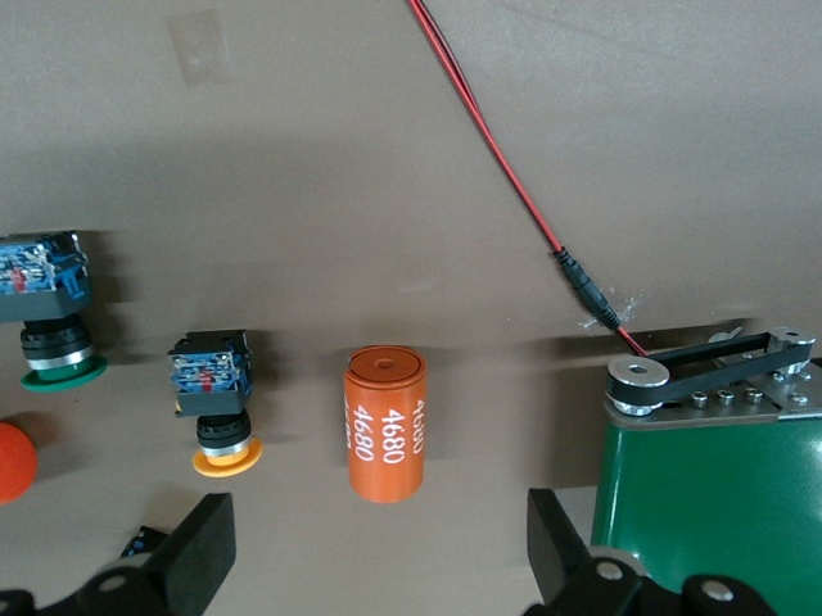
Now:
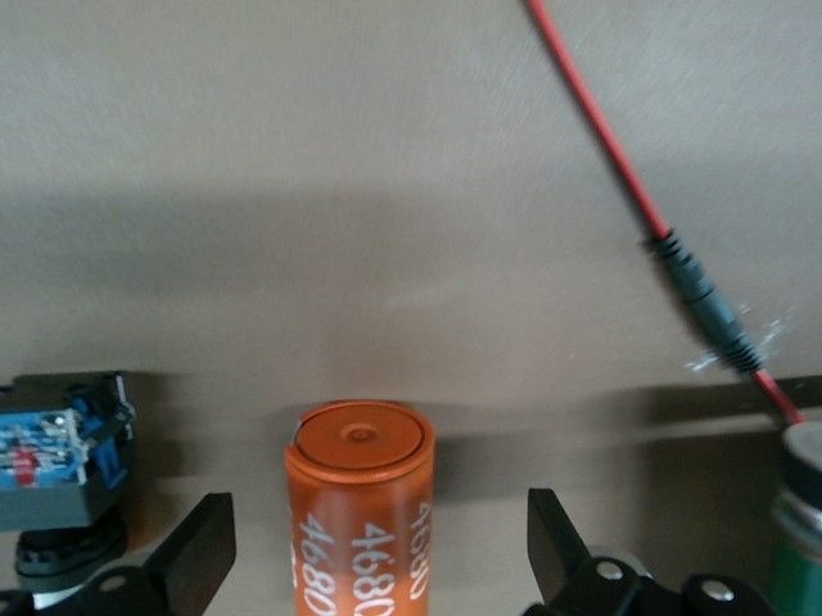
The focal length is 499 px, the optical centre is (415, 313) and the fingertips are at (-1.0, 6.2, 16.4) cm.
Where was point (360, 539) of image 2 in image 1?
[386, 418]
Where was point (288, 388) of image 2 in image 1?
[340, 339]
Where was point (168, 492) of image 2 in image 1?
[270, 399]
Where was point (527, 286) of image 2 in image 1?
[480, 279]
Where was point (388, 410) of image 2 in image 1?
[400, 351]
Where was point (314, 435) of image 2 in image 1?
[359, 364]
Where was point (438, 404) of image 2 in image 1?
[429, 347]
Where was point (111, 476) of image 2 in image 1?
[245, 388]
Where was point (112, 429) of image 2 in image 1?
[243, 362]
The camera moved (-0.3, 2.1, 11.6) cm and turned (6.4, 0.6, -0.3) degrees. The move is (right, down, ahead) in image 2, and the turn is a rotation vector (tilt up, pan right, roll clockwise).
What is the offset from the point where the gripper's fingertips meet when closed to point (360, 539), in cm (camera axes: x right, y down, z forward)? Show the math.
Same point in image 1: (386, 418)
Lens distortion: small
With the camera's turn undone = (386, 418) rotated by (-6.4, -0.6, 0.3) degrees = (379, 478)
Disparity in y = 478 - 539 = -61 px
Pixels from centre = 478 - 313 = 165 px
Depth = (focal length · move down - pixels from centre · move ahead) / disparity = (499 · 2.1 - 165 · 11.6) / (-61) = (1047.9 - 1914) / (-61) = -866.1 / (-61) = 14.2 cm
Right of the camera = (x - centre x) · depth / focal length = (360 - 415) · 14.2 / 499 = -1.6 cm
Down from the camera = (y - centre y) · depth / focal length = (539 - 313) · 14.2 / 499 = 6.4 cm
Offset = (right, down, depth) - fingertips = (-1.6, 6.4, 14.2) - (-1.0, 6.2, 16.4) = (-0.6, 0.2, -2.2) cm
If I closed now, would that point be between the fingertips? yes
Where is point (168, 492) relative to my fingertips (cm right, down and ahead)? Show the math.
Same point in image 1: (270, 399)
Lens distortion: small
With the camera's turn undone = (270, 399) rotated by (-6.4, -0.6, 0.3) degrees = (260, 457)
Disparity in x = 260 - 168 = 92 px
Pixels from centre = 260 - 415 = -155 px
Depth = (focal length · move right - pixels from centre · move ahead) / disparity = (499 · (-0.3) - (-155) · 11.6) / 92 = (-149.7 - (-1798)) / 92 = 1648.3 / 92 = 17.9 cm
Right of the camera = (x - centre x) · depth / focal length = (168 - 415) · 17.9 / 499 = -8.9 cm
Down from the camera = (y - centre y) · depth / focal length = (492 - 313) · 17.9 / 499 = 6.4 cm
Offset = (right, down, depth) - fingertips = (-8.9, 6.4, 17.9) - (-1.0, 6.2, 16.4) = (-7.9, 0.2, 1.5) cm
If I closed now, would that point be between the fingertips? no
